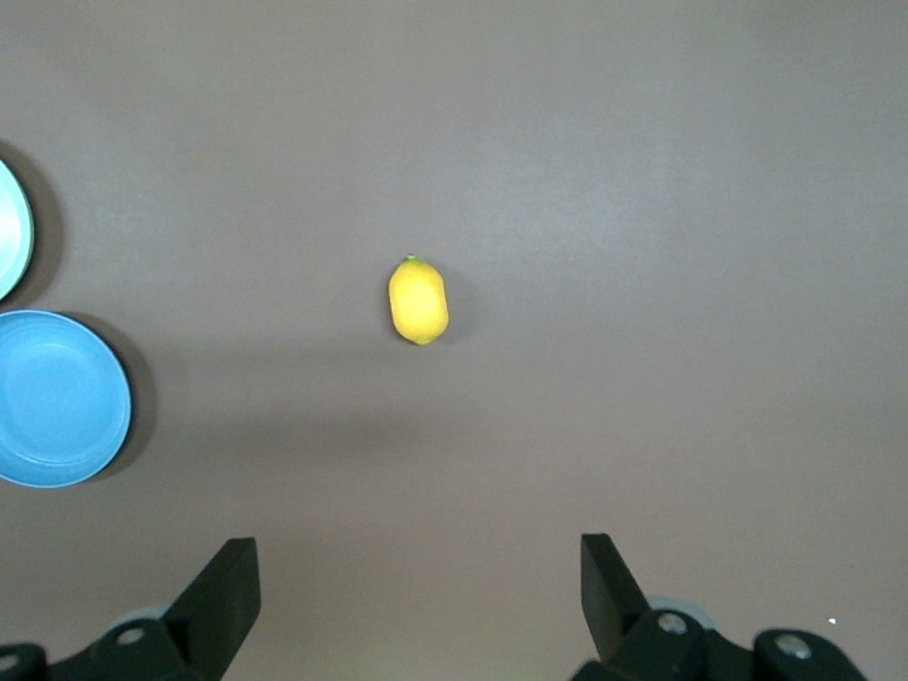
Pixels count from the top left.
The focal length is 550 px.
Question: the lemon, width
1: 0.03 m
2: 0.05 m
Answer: 2: 0.05 m

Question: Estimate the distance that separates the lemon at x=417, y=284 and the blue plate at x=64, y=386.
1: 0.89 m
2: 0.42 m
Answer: 2: 0.42 m

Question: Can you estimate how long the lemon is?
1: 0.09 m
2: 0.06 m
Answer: 1: 0.09 m

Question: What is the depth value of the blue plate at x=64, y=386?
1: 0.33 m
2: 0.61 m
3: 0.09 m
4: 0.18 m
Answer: 2: 0.61 m

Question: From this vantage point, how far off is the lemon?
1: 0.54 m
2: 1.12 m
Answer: 1: 0.54 m

